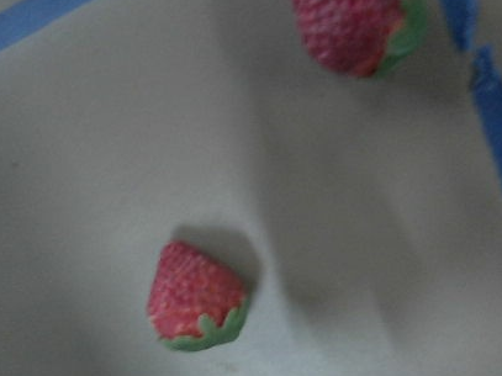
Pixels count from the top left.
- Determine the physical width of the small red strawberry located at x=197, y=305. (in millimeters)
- 30 mm
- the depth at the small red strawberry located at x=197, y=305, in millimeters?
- 171 mm
